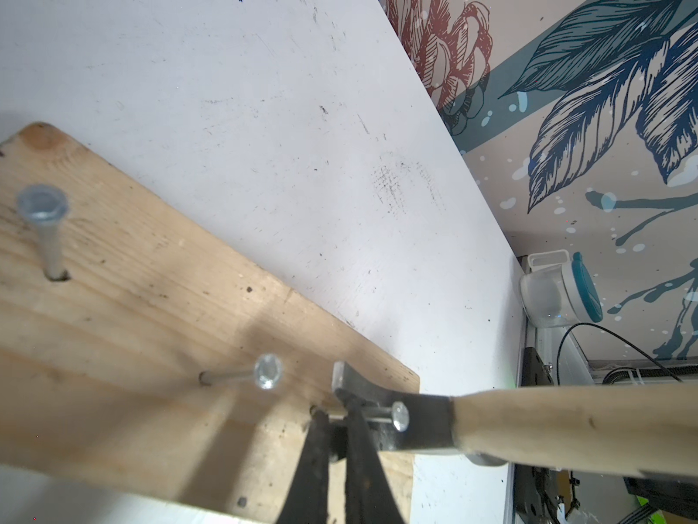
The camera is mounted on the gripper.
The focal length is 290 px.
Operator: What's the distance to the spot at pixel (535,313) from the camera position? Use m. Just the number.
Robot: 0.464
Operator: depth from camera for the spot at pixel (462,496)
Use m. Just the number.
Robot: 0.242
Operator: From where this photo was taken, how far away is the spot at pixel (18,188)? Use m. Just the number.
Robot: 0.078
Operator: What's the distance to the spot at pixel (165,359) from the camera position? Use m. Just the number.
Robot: 0.090
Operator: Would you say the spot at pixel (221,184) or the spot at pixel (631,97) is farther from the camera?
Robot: spot at pixel (631,97)
